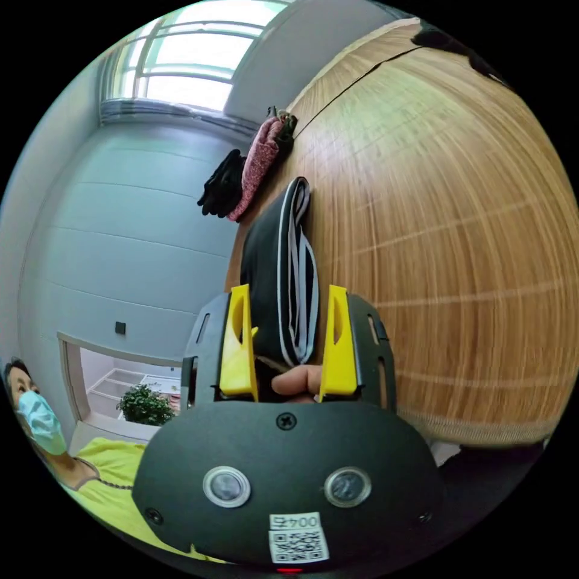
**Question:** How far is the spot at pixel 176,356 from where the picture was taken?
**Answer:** 139.7 cm.

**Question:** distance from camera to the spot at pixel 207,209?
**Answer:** 92.6 cm.

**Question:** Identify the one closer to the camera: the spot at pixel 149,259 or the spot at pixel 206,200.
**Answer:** The spot at pixel 206,200.

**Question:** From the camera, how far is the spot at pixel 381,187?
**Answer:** 21.3 cm.

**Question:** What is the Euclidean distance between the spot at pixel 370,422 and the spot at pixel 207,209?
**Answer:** 119.7 cm.

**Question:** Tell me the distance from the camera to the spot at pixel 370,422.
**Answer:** 4.3 cm.

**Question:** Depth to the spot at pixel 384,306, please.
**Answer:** 19.3 cm.

